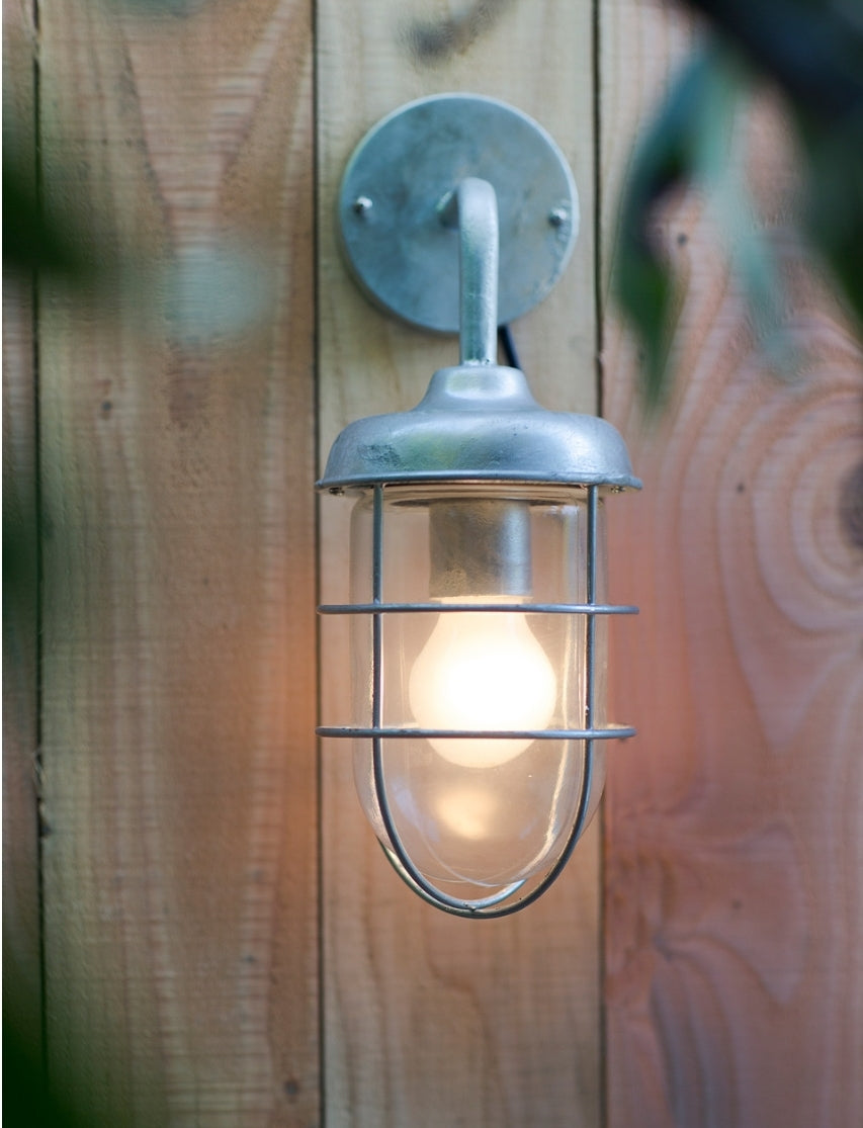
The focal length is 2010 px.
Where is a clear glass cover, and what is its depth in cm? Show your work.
Pixel: (477, 677)
Edge pixels: (472, 484), (480, 893)
Apparent size = sqrt((480 - 472)**2 + (893 - 484)**2) = 409 px
Real size ~ 16.8 cm
Depth = focal length * real size / apparent size = 2010 * 16.8 / 409 = 82.6 cm
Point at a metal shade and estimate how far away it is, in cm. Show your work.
Pixel: (480, 439)
Edge pixels: (335, 441), (621, 439)
Apparent size = sqrt((621 - 335)**2 + (441 - 439)**2) = 286 px
Real size ~ 11.4 cm
Depth = focal length * real size / apparent size = 2010 * 11.4 / 286 = 80.1 cm
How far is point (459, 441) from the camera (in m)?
0.786
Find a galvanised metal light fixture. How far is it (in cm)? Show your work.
Pixel: (470, 523)
Edge pixels: (453, 95), (488, 913)
Apparent size = sqrt((488 - 453)**2 + (913 - 95)**2) = 819 px
Real size ~ 33.6 cm
Depth = focal length * real size / apparent size = 2010 * 33.6 / 819 = 82.5 cm
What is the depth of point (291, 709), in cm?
95.2
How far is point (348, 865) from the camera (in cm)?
95.6
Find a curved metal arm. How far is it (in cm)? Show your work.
Pixel: (477, 266)
Edge pixels: (471, 176), (481, 363)
Apparent size = sqrt((481 - 471)**2 + (363 - 176)**2) = 187 px
Real size ~ 7.9 cm
Depth = focal length * real size / apparent size = 2010 * 7.9 / 187 = 84.9 cm
